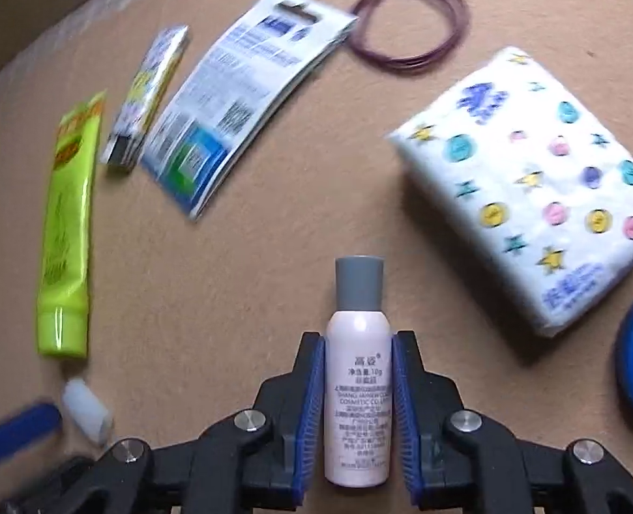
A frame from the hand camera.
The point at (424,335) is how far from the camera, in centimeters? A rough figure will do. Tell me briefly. The point at (424,335) appears at a camera distance of 13 cm.
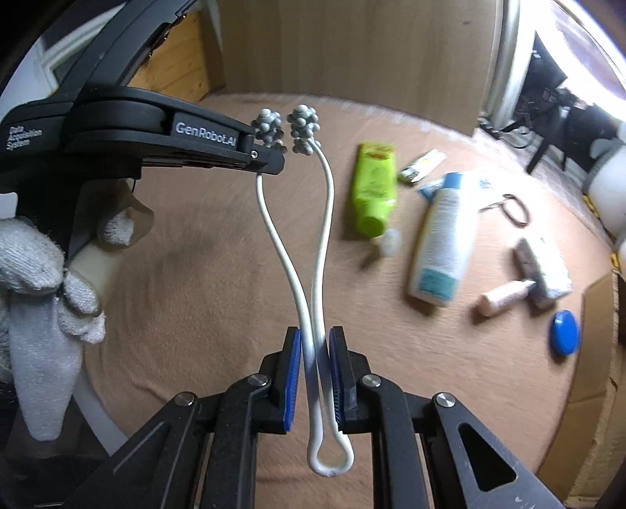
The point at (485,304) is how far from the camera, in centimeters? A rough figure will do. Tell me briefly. The point at (485,304) appears at a camera distance of 17 cm.
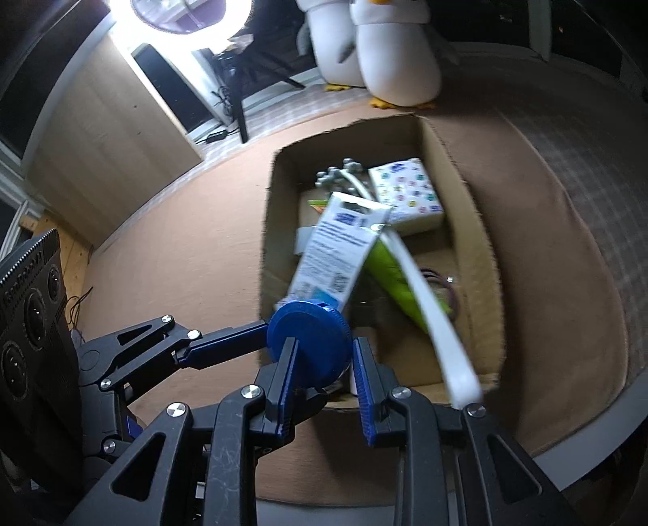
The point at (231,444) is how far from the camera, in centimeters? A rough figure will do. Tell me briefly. The point at (231,444) appears at a camera distance of 5 cm.
